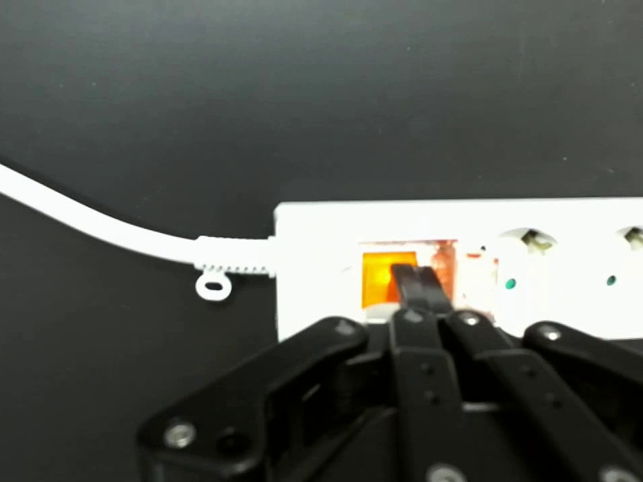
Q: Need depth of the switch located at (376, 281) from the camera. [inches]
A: About 7.1 in.
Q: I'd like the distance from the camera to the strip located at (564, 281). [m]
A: About 0.189 m.
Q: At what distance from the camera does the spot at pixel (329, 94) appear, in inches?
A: About 7.6 in.
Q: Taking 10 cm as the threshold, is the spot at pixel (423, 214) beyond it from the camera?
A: Yes.
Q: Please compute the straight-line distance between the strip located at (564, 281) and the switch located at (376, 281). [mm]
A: About 74 mm.
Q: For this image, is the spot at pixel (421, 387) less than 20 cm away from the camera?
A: Yes.
